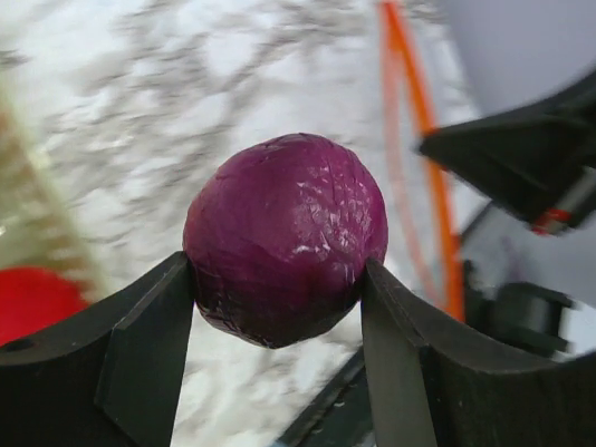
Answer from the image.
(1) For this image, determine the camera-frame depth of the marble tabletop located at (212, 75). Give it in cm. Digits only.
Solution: 39.6
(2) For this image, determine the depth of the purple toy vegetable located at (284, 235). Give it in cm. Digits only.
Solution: 12.5
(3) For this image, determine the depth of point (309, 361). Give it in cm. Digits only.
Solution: 43.9
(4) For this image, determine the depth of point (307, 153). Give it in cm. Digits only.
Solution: 13.7
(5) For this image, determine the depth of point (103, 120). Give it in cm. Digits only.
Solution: 33.4
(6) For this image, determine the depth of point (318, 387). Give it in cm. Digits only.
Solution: 44.3
